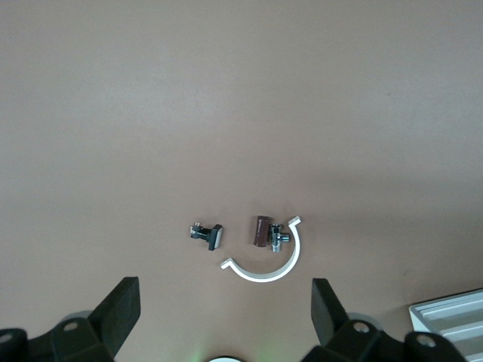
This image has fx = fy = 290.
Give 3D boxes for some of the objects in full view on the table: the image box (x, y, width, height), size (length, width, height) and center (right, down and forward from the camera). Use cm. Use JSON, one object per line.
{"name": "white curved plastic handle", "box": [220, 216, 81, 67], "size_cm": [19.6, 9.6, 2.4], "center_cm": [6.2, 16.5, 63.1]}

